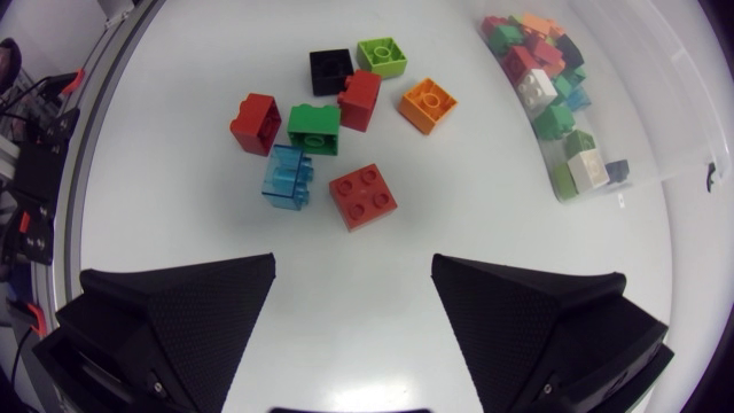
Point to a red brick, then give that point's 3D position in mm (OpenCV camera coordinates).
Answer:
(365, 197), at (5, 3, 156)

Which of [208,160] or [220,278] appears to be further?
[208,160]

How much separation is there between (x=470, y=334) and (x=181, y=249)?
0.603 ft

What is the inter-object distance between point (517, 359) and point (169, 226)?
21.3cm

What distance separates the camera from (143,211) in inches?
6.25

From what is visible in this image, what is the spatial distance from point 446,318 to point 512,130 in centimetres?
17.1

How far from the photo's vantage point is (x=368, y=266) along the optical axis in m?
0.163

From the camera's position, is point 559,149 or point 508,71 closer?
point 559,149

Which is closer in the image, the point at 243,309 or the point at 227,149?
the point at 243,309

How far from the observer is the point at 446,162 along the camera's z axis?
0.618ft

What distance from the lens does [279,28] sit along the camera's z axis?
0.219 m

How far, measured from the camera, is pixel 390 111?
7.76 inches

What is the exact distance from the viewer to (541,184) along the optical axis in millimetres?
192

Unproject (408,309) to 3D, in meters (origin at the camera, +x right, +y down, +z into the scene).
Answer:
(0.034, 0.076, 0.157)

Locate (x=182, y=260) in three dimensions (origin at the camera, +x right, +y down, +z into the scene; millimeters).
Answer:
(-124, 48, 152)

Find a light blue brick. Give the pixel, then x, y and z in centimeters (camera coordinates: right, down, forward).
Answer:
[288, 178], at (-3.9, -0.8, 14.4)

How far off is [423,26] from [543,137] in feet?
0.550

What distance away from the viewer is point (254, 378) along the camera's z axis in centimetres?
13.4

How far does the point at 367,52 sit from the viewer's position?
0.651 ft
